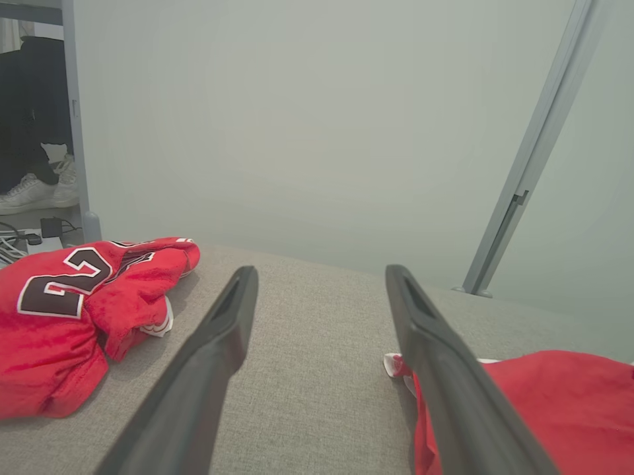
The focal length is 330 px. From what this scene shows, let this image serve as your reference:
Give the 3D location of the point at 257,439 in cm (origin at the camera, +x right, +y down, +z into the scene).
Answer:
(-4.1, 14.1, 23.0)

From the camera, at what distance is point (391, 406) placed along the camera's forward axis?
268 millimetres

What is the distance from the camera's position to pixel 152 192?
2.508 ft

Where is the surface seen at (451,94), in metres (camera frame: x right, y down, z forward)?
(0.267, -0.285, 0.631)

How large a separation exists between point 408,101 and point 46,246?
1197mm

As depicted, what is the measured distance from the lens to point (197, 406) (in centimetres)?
6.4

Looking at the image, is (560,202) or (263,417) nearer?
(263,417)

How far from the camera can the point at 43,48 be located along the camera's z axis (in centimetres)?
97.8

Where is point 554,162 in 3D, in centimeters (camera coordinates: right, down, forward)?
(50.6, -16.0, 67.0)

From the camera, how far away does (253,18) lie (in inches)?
23.89

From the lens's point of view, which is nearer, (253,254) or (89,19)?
(253,254)

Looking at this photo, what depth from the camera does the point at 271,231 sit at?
0.78 m

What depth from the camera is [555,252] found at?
2.448 ft

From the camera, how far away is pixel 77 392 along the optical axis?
231 mm

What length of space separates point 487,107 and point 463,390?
71.4cm

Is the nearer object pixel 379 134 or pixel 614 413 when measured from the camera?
pixel 614 413

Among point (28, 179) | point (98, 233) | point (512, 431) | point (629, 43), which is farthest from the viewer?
point (28, 179)

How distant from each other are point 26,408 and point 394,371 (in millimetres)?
268

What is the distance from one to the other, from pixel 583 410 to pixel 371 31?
64.5 cm

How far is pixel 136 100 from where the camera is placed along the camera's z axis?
68.4 cm

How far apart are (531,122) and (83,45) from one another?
36.40 inches

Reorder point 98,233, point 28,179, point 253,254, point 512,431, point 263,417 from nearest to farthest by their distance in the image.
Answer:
1. point 512,431
2. point 263,417
3. point 253,254
4. point 98,233
5. point 28,179

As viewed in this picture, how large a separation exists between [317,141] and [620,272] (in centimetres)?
78.4
